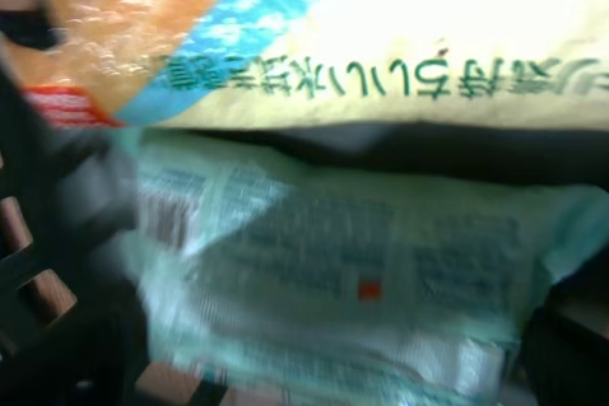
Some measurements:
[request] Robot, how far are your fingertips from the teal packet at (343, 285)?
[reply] about 1.6 centimetres
